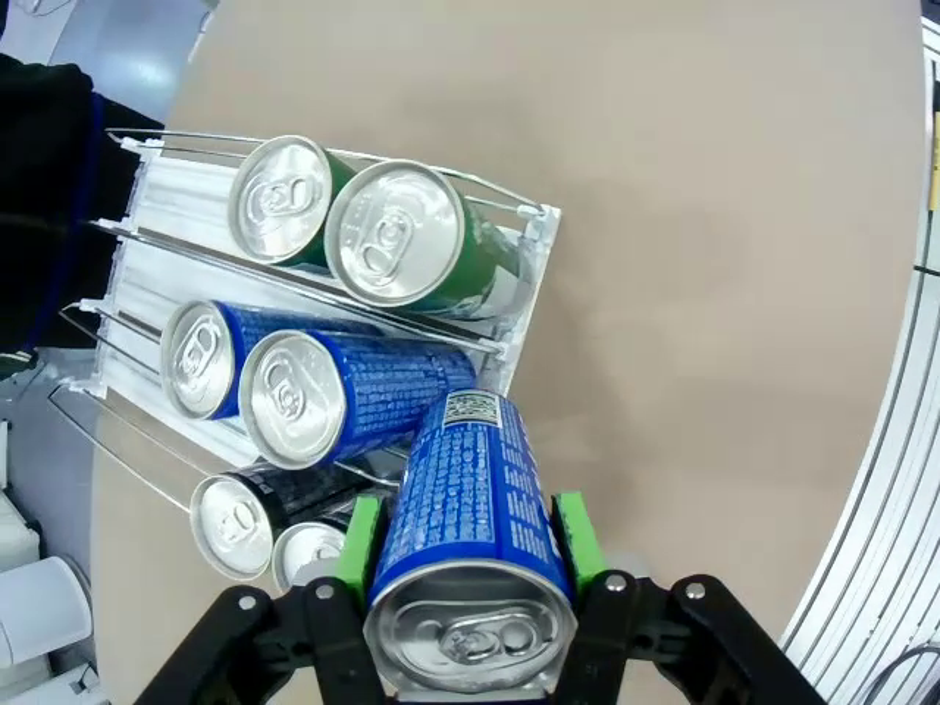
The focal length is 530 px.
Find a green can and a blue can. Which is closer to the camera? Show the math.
Green can: at (285, 187), depth: about 19.5 cm
Blue can: at (472, 594), depth: about 10.3 cm
Compare the depths: 10.3 < 19.5
Closer: blue can
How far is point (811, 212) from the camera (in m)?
0.264
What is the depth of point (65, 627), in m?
1.494
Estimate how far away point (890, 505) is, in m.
0.356
